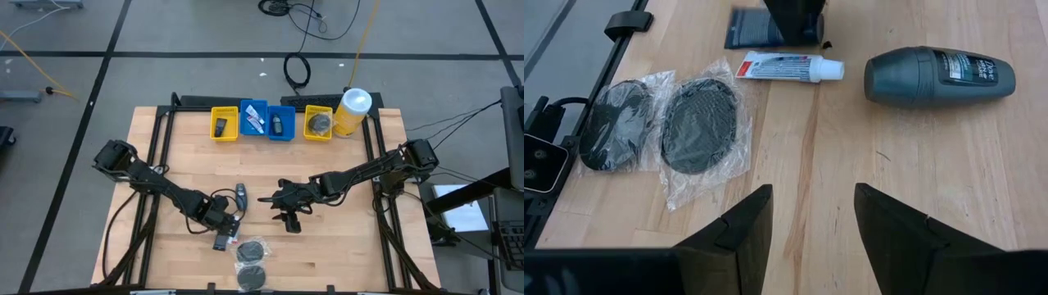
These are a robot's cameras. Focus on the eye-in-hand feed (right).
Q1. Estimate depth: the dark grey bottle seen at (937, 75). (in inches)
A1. The dark grey bottle seen at (937, 75) sits about 7 inches away.

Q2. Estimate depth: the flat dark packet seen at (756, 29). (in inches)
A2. The flat dark packet seen at (756, 29) sits about 11 inches away.

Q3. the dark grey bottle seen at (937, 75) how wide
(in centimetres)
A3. Roughly 4 centimetres.

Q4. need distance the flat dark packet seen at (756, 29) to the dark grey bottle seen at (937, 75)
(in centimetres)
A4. Roughly 18 centimetres.

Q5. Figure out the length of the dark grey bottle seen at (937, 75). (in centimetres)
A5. Looks like 11 centimetres.

